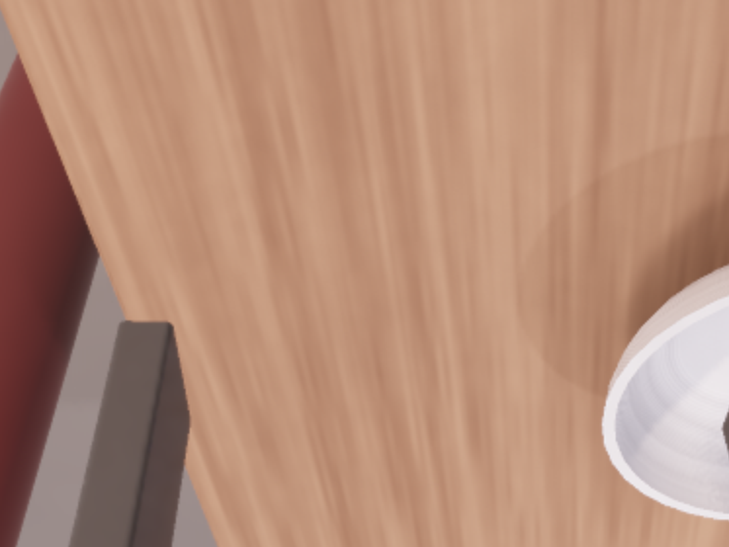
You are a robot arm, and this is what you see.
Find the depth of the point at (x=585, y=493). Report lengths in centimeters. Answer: 34.9
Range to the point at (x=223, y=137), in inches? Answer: 10.0
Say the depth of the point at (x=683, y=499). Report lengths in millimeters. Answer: 301
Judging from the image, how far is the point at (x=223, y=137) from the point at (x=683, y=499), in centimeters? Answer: 15.9
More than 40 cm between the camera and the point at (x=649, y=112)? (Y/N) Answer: N
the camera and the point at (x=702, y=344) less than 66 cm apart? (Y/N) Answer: Y
